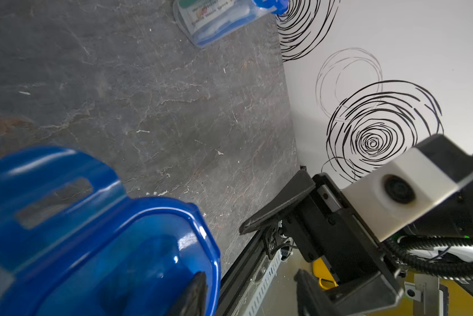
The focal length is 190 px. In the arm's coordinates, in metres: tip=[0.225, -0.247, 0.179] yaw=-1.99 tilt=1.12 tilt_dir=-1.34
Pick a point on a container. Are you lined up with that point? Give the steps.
Container: pixel (206, 19)
Spot straight below the gripper: (218, 267)
Offset right in the picture ≈ 0.083 m, after correcting for the viewing angle (in raw pixels, the point is left of the landing spot)
Offset up in the picture ≈ 0.258 m
Picture right, in the arm's axes = (cos(yaw), sin(yaw)) = (cos(-1.99), sin(-1.99)) = (-0.407, -0.913)
Picture up, in the arm's axes = (-sin(yaw), cos(yaw)) = (0.913, -0.407)
Move = offset right · picture right + offset up · picture up = 0.083 · (-0.407, -0.913) + 0.258 · (0.913, -0.407) = (0.202, -0.181) m
New position = tip + move = (0.225, -0.247) + (0.202, -0.181) = (0.427, -0.428) m
Length of the move = √(0.202² + (-0.181)²) = 0.271 m
Lined up (within 0.02 m)? 0.271 ≥ 0.02, so no
